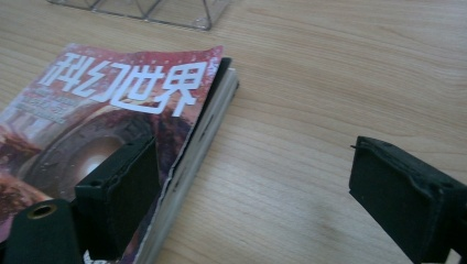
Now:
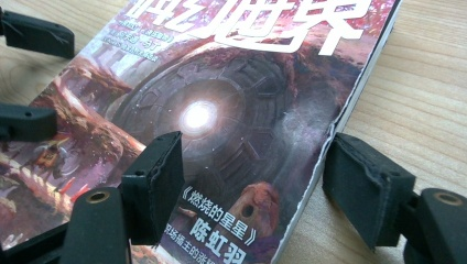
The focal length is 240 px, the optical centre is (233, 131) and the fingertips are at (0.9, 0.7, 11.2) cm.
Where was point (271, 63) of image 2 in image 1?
[145, 122]
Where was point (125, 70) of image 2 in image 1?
[36, 134]
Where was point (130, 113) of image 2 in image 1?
[39, 171]
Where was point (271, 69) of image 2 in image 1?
[145, 127]
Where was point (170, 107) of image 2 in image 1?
[72, 162]
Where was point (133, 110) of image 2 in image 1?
[42, 168]
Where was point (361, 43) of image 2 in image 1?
[194, 108]
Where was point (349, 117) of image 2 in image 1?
[205, 156]
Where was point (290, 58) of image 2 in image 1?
[157, 119]
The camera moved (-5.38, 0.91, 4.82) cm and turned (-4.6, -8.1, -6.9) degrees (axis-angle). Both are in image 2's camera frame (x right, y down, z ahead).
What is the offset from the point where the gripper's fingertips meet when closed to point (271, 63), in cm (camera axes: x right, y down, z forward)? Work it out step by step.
Same point in image 1: (145, 122)
Lens distortion: small
Corrected for the turn = (145, 122) rotated by (4.6, 8.1, 6.9) degrees = (184, 95)
Shift in x = 184 - 271 = -87 px
Pixels from centre = 184 - 233 = -49 px
Depth = (focal length × move right - pixels from centre × move ahead) / shift = (240 × (-5.38) - (-49) × 4.82) / (-87) = (-1291.2 - (-236.18)) / (-87) = -1055.02 / (-87) = 12.1 cm
Right of the camera = (x - centre x) × depth / focal length = (271 - 233) × 12.1 / 240 = 1.9 cm
Down from the camera = (y - centre y) × depth / focal length = (63 - 131) × 12.1 / 240 = -3.4 cm
From the fingertips = (right, down, depth) - fingertips = (1.9, -3.4, 12.1) - (0.9, 0.7, 11.2) = (1.0, -4.1, 0.9) cm
Between the fingers? no
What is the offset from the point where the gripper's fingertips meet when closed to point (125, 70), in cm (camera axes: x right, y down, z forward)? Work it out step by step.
Same point in image 1: (36, 134)
Lens distortion: small
Corrected for the turn = (36, 134) rotated by (4.6, 8.1, 6.9) degrees = (88, 96)
Shift in x = 88 - 125 = -37 px
Pixels from centre = 88 - 233 = -145 px
Depth = (focal length × move right - pixels from centre × move ahead) / shift = (240 × (-5.38) - (-145) × 4.82) / (-37) = (-1291.2 - (-698.9)) / (-37) = -592.3 / (-37) = 16.0 cm
Right of the camera = (x - centre x) × depth / focal length = (125 - 233) × 16.0 / 240 = -7.2 cm
Down from the camera = (y - centre y) × depth / focal length = (70 - 131) × 16.0 / 240 = -4.1 cm
From the fingertips = (right, down, depth) - fingertips = (-7.2, -4.1, 16.0) - (0.9, 0.7, 11.2) = (-8.1, -4.8, 4.8) cm
Between the fingers? no
